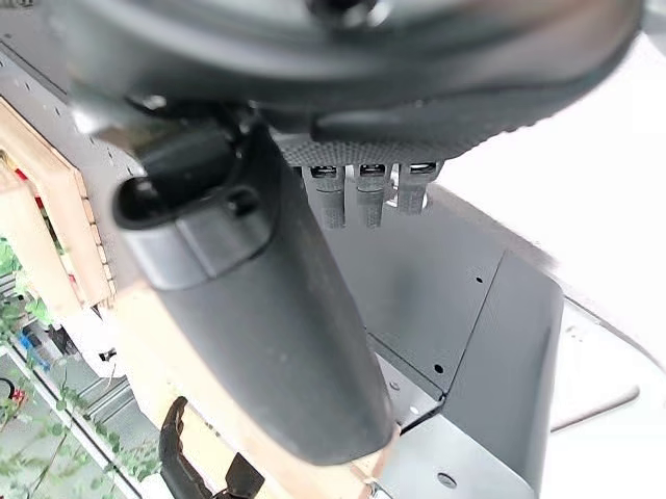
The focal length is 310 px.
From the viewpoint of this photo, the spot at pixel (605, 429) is 662 mm away.
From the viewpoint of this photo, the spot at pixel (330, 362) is 73 mm away.
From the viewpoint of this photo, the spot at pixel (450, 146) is 74 mm away.
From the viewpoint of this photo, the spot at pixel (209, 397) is 359 mm away.
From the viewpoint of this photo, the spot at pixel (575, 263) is 542 mm away.
